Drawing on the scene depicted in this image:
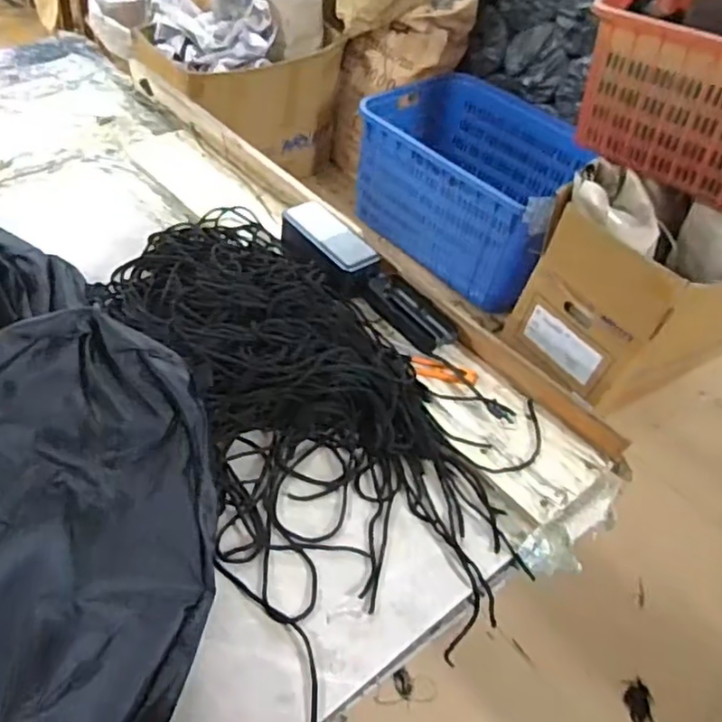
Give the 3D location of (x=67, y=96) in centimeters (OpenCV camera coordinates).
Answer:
(-46.8, -42.1, 96.4)

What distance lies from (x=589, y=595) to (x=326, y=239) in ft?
3.053

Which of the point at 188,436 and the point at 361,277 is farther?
the point at 361,277

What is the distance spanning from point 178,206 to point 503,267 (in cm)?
104.4

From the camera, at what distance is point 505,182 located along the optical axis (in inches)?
78.11

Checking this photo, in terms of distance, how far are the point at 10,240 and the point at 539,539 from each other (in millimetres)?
614

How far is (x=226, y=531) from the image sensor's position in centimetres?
52.5

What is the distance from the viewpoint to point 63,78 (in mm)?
1006

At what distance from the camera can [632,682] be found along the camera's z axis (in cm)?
120.5

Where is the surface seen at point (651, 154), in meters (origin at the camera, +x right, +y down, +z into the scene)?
(0.586, -0.427, 1.450)

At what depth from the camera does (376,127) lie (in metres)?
1.742

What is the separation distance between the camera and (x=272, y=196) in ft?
2.763

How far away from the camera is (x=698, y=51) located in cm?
130.3

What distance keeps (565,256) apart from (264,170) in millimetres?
844

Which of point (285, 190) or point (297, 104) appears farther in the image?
point (297, 104)

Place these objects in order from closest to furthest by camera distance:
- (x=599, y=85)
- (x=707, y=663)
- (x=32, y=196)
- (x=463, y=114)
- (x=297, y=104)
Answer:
(x=32, y=196), (x=707, y=663), (x=599, y=85), (x=297, y=104), (x=463, y=114)

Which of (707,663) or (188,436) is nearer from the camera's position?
(188,436)

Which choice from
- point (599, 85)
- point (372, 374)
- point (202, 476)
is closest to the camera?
point (202, 476)

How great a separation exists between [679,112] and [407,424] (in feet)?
3.562

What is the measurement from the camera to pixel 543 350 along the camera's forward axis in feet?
5.302

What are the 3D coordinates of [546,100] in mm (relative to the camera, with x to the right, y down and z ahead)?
(496, -720, 1896)

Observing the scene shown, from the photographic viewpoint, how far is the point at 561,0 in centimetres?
182.4

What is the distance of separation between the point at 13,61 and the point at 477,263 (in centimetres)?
118.6
